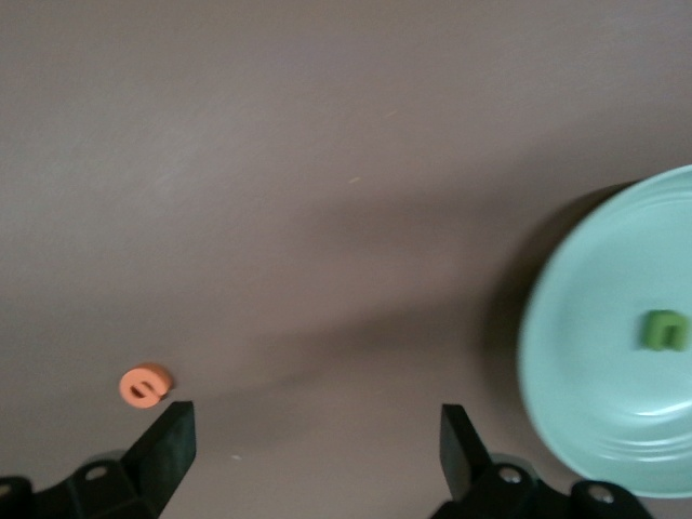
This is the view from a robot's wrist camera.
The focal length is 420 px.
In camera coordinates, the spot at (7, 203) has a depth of 9.1 inches.
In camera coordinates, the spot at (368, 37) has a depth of 8.6 inches.
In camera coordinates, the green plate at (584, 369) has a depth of 9.9 inches.
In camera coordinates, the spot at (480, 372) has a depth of 10.1 inches.
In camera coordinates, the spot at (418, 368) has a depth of 10.0 inches.
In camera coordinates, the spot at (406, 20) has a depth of 8.6 inches.
